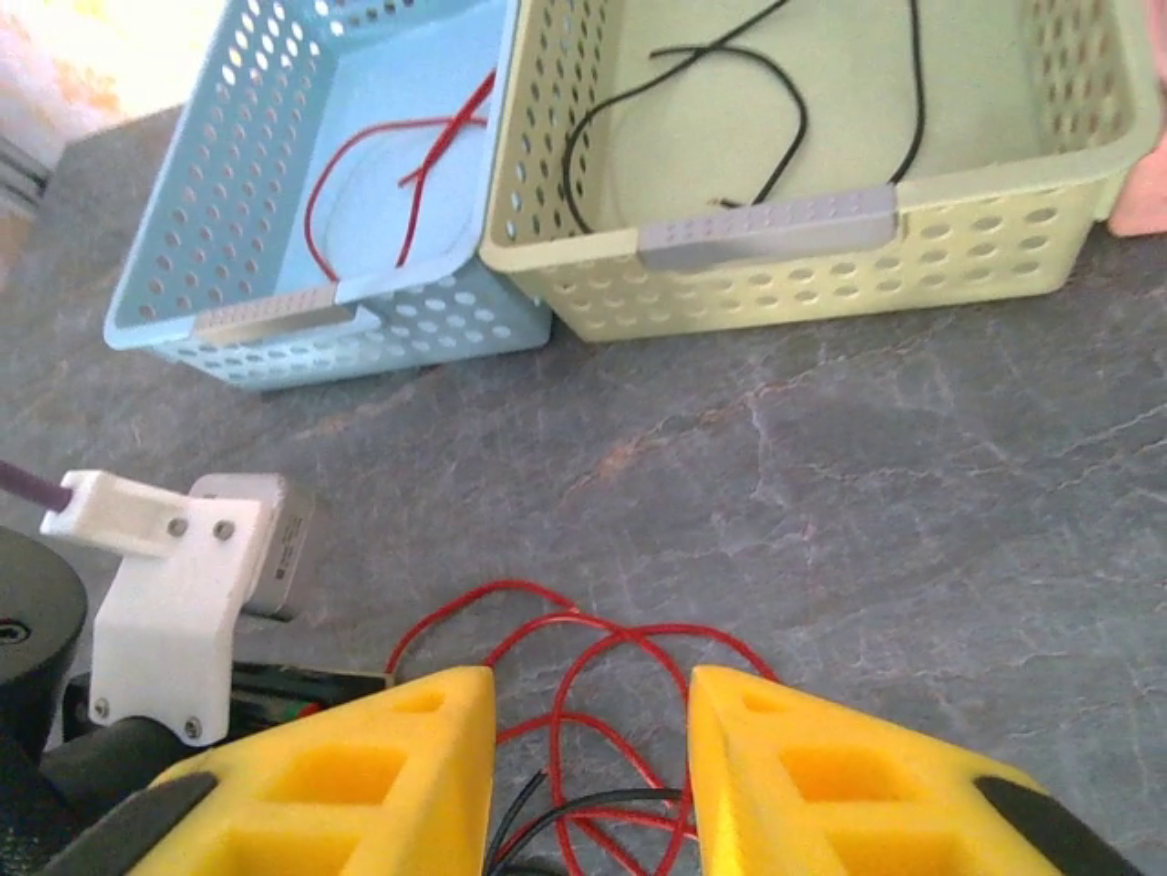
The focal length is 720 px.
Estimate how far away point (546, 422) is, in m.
0.325
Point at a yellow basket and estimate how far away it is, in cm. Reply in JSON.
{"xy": [1043, 101], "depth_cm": 27.3}
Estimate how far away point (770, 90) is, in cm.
34.2
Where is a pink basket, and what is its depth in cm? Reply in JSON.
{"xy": [1140, 210], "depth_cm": 24.3}
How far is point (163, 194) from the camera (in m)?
0.370
